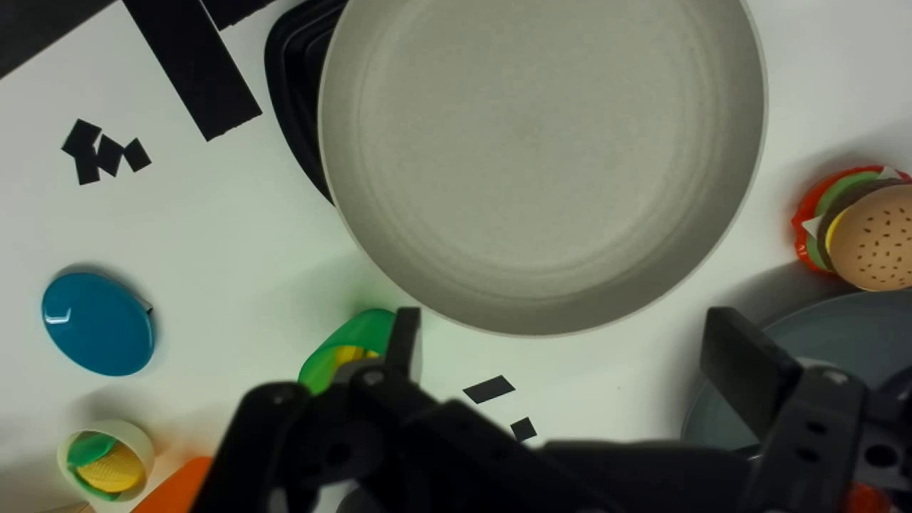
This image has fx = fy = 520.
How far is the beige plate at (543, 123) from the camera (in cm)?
30.4
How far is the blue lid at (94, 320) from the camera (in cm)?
41.1
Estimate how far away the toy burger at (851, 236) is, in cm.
32.8
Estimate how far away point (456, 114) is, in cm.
33.2
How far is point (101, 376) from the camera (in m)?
0.467
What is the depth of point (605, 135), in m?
0.326
